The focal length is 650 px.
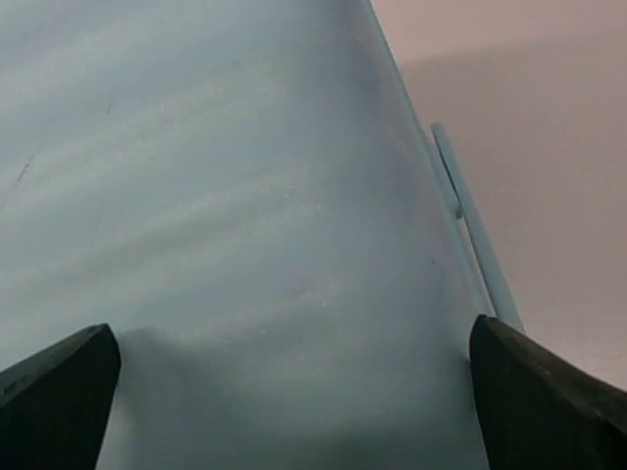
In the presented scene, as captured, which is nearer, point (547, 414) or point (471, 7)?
point (547, 414)

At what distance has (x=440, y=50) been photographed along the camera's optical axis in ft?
1.392

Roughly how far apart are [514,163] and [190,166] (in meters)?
0.276

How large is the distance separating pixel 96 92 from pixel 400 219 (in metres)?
0.088

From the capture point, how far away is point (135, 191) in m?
0.163

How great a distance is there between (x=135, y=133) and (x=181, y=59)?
0.073 ft

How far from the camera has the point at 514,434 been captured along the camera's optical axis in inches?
4.50

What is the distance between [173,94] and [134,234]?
0.037 metres

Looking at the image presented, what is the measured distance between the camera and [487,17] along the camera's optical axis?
42.1 centimetres

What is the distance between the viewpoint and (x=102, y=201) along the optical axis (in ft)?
0.541

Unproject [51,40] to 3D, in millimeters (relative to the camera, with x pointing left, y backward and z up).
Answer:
(73, -181, 54)

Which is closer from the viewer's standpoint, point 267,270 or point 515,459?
point 515,459

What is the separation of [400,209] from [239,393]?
0.184 ft

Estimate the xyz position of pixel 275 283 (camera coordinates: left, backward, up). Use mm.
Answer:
(9, -149, -11)

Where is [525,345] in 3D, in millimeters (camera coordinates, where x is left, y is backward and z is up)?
(-39, -120, -21)

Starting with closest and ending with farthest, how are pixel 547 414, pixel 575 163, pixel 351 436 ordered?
pixel 547 414 → pixel 351 436 → pixel 575 163

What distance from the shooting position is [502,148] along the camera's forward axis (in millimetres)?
394

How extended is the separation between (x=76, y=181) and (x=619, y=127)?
1.057 ft

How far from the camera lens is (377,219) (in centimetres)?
14.8

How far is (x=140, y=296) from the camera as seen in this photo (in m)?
0.158

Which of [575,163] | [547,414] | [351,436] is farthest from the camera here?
[575,163]

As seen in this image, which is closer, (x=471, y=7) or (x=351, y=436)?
(x=351, y=436)

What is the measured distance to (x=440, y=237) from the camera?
15.1 cm
